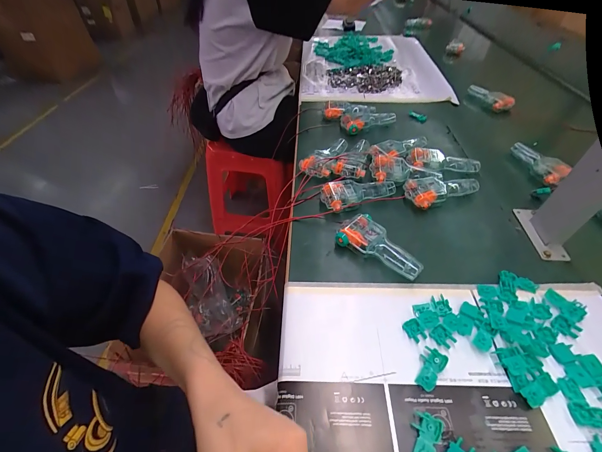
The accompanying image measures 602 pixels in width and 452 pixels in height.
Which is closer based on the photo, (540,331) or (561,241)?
(540,331)

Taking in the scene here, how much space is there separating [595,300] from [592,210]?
0.371 ft

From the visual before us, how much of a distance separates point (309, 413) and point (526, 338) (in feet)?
0.836

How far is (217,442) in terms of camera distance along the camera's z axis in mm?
189

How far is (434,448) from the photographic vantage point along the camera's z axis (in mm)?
262

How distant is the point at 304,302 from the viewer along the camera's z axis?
368mm

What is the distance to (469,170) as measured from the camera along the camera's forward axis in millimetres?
526

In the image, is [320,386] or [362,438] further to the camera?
[320,386]

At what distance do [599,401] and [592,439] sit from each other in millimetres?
43

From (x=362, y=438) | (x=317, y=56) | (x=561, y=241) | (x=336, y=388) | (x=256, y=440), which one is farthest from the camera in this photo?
(x=317, y=56)

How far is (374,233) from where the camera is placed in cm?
41.2

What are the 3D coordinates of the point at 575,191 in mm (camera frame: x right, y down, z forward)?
(353, -45, 370)

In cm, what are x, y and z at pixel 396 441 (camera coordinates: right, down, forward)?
(9.0, 20.1, 26.8)

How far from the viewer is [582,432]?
267mm

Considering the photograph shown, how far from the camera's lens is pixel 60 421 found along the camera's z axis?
7.36 inches

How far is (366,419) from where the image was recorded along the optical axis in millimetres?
281

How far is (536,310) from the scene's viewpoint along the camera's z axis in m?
0.347

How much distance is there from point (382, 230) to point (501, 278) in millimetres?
163

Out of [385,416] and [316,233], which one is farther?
[316,233]

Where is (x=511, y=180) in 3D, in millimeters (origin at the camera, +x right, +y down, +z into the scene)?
(402, -86, 548)

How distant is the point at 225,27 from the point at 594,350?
890mm

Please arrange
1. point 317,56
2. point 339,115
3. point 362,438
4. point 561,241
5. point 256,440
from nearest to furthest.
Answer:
point 256,440 → point 362,438 → point 561,241 → point 339,115 → point 317,56

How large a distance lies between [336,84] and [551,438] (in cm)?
84.5
